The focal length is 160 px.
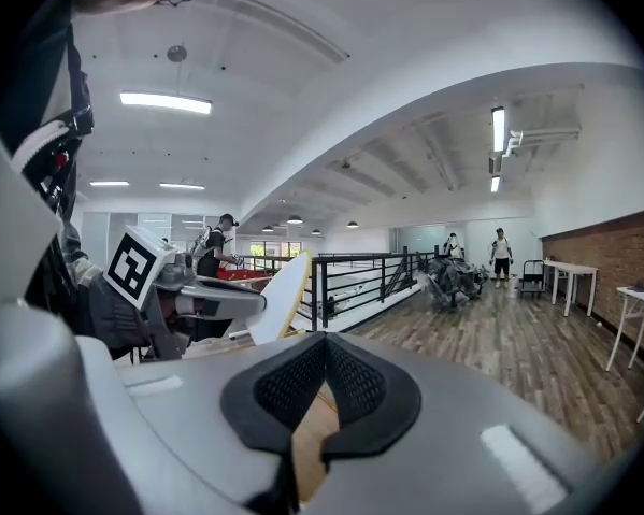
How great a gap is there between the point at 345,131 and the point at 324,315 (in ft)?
6.764

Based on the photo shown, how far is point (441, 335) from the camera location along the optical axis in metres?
1.642

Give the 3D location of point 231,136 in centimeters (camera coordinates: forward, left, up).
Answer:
(280.8, 202.2, 266.1)

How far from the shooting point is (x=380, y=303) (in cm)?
286.0

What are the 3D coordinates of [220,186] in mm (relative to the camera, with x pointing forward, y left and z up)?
(4682, 3399, 2345)

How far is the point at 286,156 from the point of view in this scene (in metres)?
2.322

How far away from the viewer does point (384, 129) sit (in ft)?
3.671

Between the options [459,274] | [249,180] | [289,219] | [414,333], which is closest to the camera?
[414,333]

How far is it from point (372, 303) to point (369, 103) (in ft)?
9.589

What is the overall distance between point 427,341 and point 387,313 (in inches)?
40.19

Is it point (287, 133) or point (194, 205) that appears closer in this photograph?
point (287, 133)

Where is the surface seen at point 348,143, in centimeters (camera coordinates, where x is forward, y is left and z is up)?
(136.9, -25.7, 111.3)

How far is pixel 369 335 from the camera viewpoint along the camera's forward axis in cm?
191.5

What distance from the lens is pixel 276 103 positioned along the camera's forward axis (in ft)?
6.815

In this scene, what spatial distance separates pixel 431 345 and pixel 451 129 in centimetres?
372.9

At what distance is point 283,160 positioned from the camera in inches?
95.05

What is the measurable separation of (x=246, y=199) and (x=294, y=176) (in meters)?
2.867

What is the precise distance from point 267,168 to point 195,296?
11.767 ft

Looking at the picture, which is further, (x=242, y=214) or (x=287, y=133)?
(x=242, y=214)

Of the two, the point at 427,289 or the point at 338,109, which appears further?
the point at 427,289

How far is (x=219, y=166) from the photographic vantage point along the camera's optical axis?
3954 millimetres

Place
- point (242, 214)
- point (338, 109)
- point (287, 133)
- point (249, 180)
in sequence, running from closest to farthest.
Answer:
point (338, 109)
point (287, 133)
point (249, 180)
point (242, 214)

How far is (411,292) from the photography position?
3.504 m
